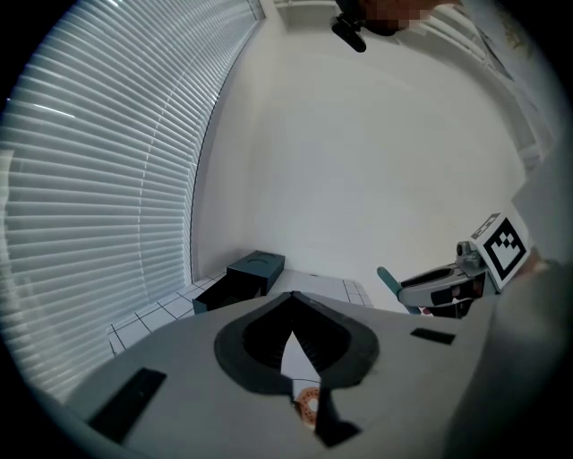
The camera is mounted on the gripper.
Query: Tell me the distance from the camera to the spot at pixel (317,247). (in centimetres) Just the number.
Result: 58.7
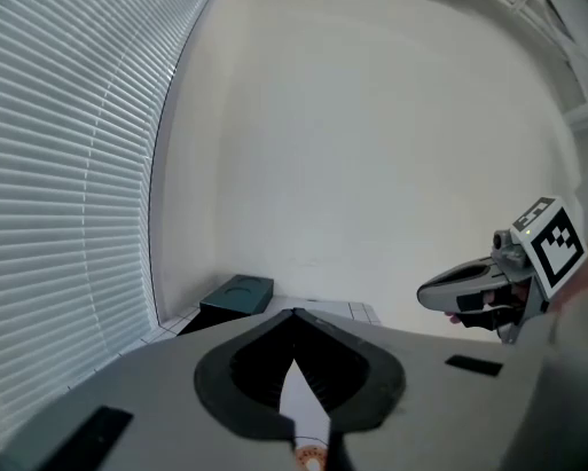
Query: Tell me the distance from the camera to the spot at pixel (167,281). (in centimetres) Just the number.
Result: 40.5
